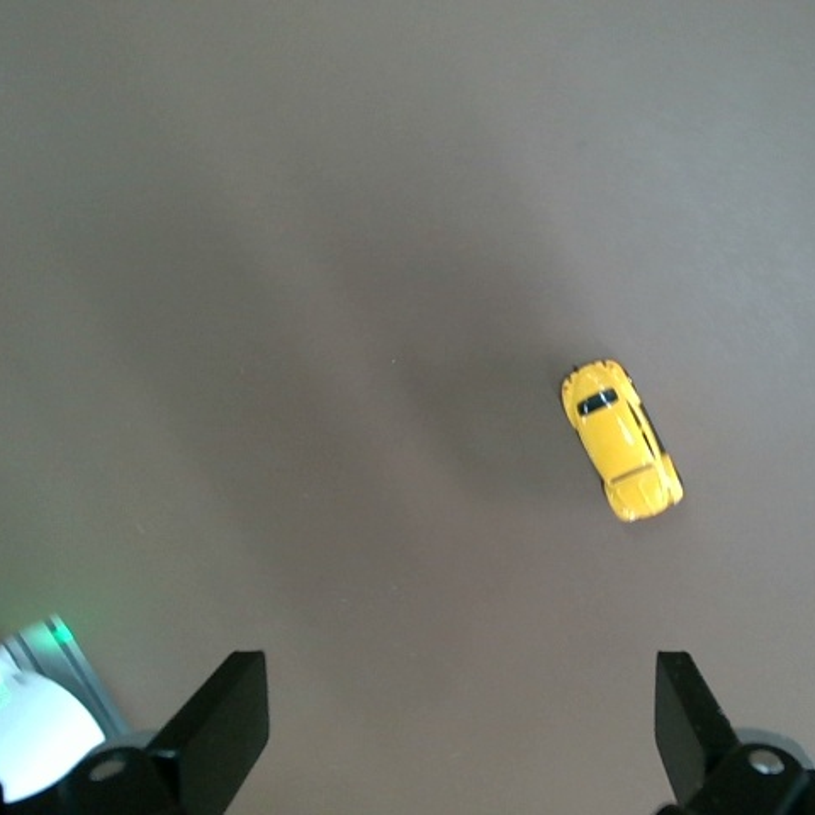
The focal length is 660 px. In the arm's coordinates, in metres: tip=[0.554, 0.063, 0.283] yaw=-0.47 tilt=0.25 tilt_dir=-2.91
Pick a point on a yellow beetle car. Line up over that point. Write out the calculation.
Yellow beetle car: at (603, 406)
Spot straight below the gripper: (567, 408)
Offset right in the image ~ 0.023 m
Offset up in the image ~ 0.004 m
Image right, in the arm's axes = (cos(yaw), sin(yaw)) = (cos(-0.47), sin(-0.47)) = (0.892, -0.453)
Image up, in the arm's axes = (-sin(yaw), cos(yaw)) = (0.453, 0.892)
Move = offset right * image right + offset up * image up = 0.023 * (0.892, -0.453) + 0.004 * (0.453, 0.892) = (0.022, -0.007) m
New position = tip + move = (0.554, 0.063) + (0.022, -0.007) = (0.576, 0.056) m
Length of the move = sqrt(0.022**2 + (-0.007)**2) = 0.023 m
Lined up before moving (within 0.02 m)? 0.023 >= 0.02, so no
